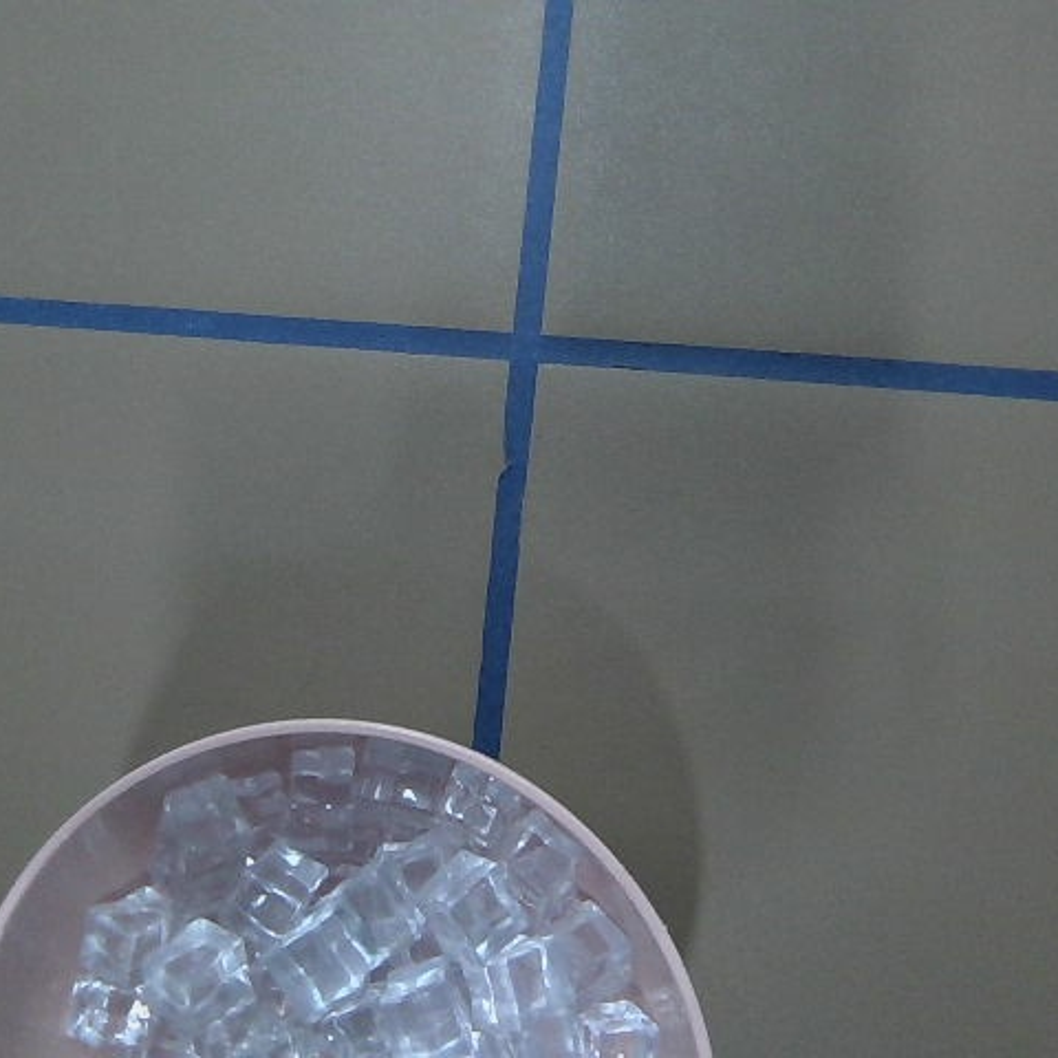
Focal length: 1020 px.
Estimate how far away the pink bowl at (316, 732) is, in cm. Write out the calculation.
Real size: about 16.6 cm
Edges: (12, 889), (640, 889)
Size in the image = 640 - 12 = 628 px
Depth = focal length * real size / size in the image = 1020 * 16.6 / 628 = 27.0 cm
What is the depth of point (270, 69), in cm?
37.9
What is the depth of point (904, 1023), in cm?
34.3
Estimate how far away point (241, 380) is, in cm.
37.4
